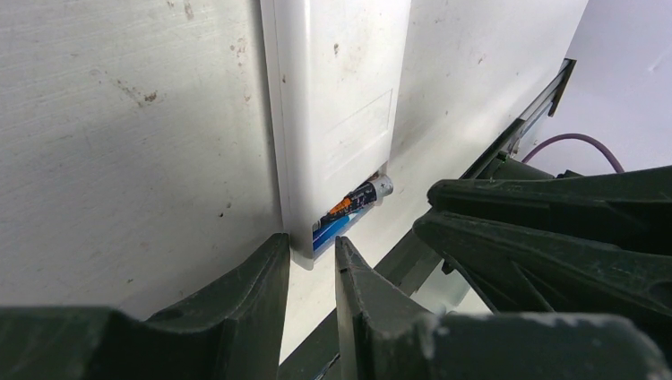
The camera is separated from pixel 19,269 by 7.9 cm.
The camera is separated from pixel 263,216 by 14.2 cm.
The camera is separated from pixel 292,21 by 9.3 cm.
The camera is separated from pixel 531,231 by 13.7 cm.
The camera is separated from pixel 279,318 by 11.5 cm.
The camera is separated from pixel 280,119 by 11.4 cm.
